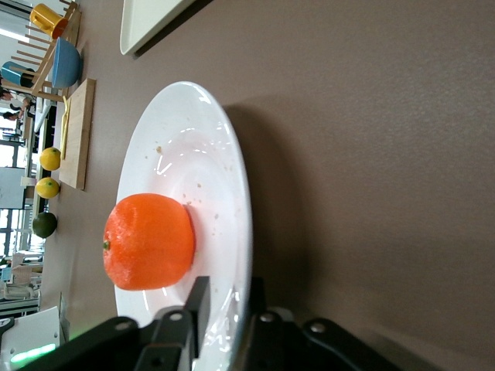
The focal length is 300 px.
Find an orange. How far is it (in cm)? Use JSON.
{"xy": [148, 236], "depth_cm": 19.9}
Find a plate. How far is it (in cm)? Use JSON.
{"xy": [182, 156], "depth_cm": 24.7}
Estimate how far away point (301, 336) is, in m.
0.113
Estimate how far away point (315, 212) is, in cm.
15.1
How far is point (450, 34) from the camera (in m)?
0.109
